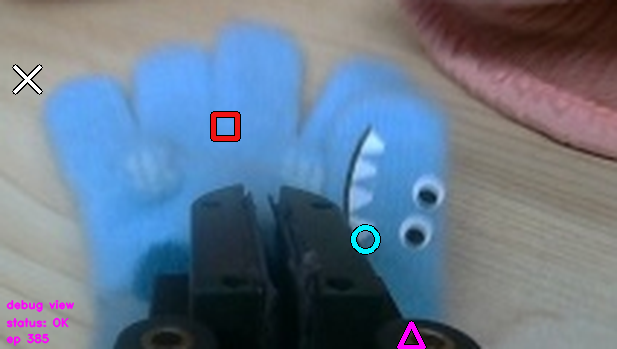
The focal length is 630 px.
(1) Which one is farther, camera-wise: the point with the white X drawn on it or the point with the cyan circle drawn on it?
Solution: The point with the white X drawn on it sits farther back.
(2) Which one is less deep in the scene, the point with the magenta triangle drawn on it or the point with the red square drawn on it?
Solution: I'd say the point with the magenta triangle drawn on it.
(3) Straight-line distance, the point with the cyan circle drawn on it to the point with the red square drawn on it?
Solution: Best guess: 3.9 cm.
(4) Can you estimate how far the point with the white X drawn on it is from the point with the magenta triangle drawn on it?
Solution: The distance is about 11.6 cm.
